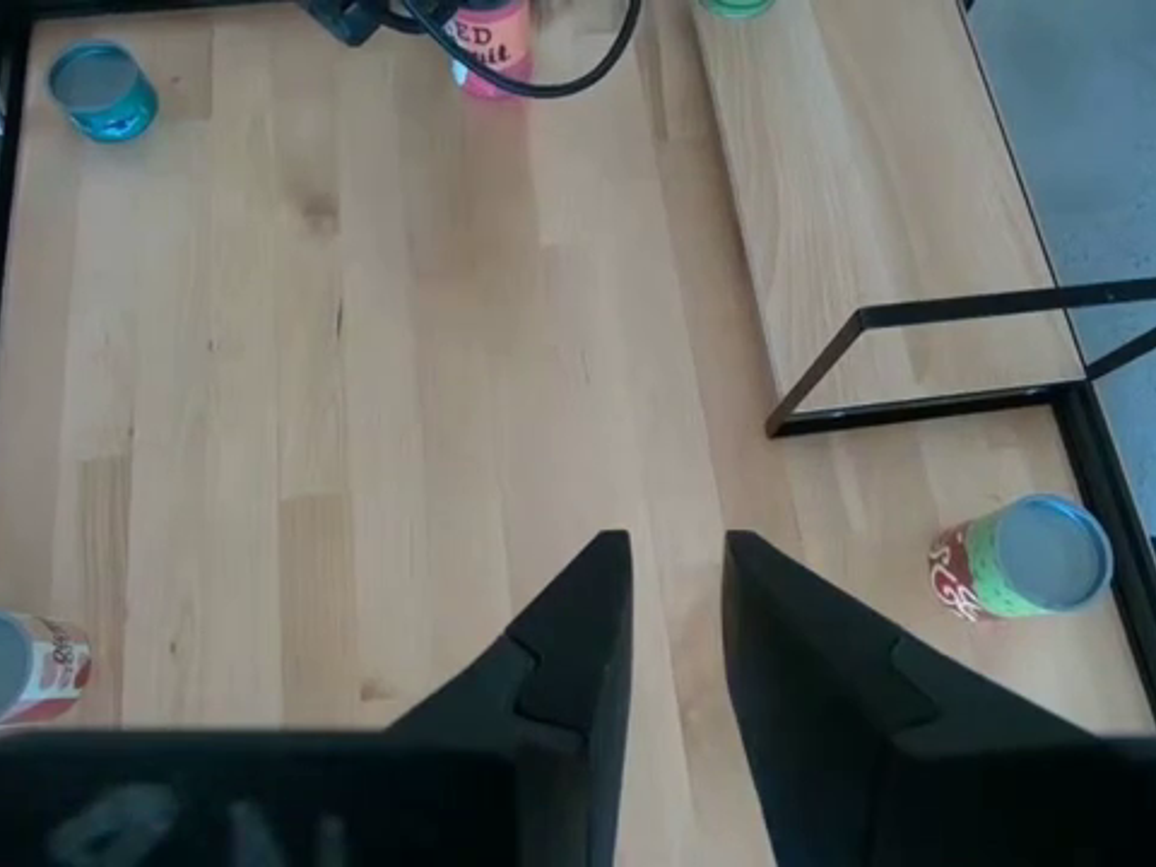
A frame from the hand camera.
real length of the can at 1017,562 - 98 millimetres
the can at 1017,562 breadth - 60 millimetres
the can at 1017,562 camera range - 422 millimetres
